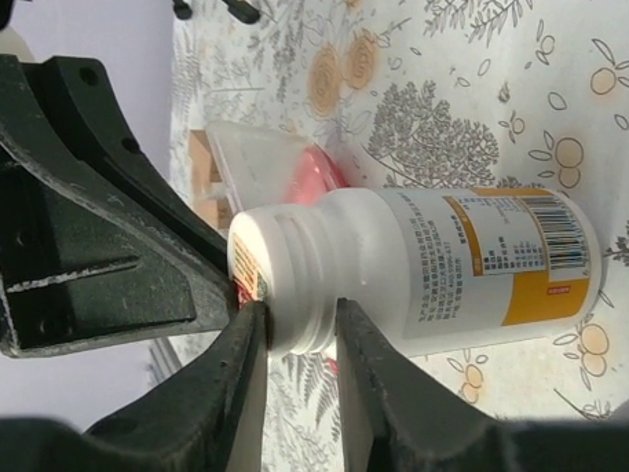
The point at [566, 260] and the point at [530, 143]: which is further from the camera?
The point at [530, 143] lies farther out.
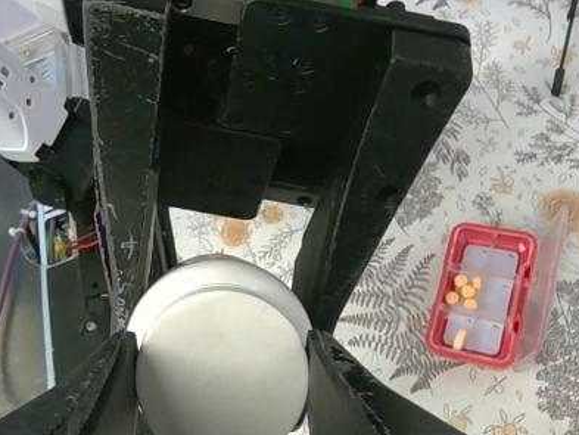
The point at [67, 297] and the point at [374, 423]: which is further from the camera?
The point at [67, 297] lies farther out.
